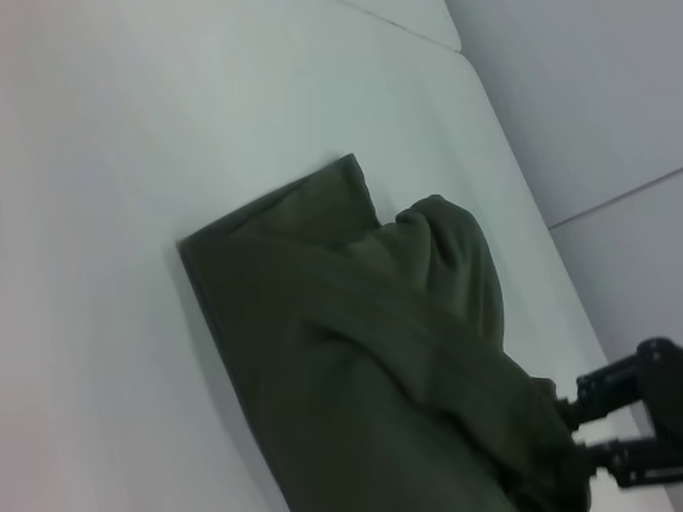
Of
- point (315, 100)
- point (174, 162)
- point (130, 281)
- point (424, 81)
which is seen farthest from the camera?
point (424, 81)

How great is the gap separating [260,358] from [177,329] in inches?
1.55

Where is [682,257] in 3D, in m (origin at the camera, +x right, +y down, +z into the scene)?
(0.321, 0.001, 0.834)

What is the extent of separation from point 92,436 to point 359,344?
144 millimetres

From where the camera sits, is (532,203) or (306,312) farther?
(532,203)

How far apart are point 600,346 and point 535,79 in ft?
0.91

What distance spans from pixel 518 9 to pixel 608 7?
0.09 metres

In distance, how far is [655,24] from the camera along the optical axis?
2.723 ft

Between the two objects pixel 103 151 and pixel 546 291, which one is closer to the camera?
pixel 103 151

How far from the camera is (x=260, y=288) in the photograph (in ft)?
1.24

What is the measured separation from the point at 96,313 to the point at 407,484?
162mm

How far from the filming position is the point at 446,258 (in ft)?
1.75

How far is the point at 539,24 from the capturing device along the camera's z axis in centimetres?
88.1

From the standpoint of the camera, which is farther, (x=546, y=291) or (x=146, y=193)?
(x=546, y=291)

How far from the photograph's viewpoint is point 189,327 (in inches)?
14.12

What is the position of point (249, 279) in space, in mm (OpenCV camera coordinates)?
(-41, 11, 377)

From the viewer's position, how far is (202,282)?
363 mm

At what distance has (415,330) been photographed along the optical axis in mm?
424

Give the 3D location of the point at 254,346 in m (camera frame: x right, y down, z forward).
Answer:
(-0.037, 0.039, 0.369)

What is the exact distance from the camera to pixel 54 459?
0.28m

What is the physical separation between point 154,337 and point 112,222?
51 millimetres

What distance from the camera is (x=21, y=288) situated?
29.5 centimetres

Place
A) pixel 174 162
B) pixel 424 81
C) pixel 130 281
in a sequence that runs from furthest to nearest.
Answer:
pixel 424 81 > pixel 174 162 > pixel 130 281
